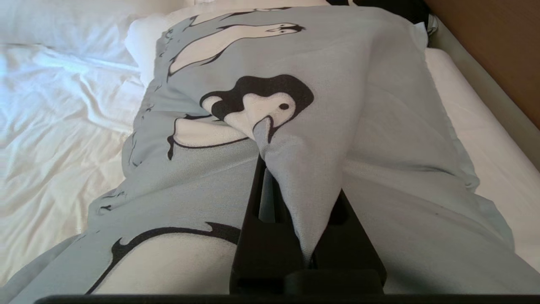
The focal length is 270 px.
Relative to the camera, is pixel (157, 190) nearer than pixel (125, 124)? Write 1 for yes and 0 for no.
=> 1
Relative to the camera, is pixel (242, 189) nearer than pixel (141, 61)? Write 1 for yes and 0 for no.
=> 1
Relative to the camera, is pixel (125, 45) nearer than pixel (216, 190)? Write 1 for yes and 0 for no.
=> 0
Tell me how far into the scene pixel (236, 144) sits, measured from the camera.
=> 0.136 m
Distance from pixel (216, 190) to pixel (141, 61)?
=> 0.849 m
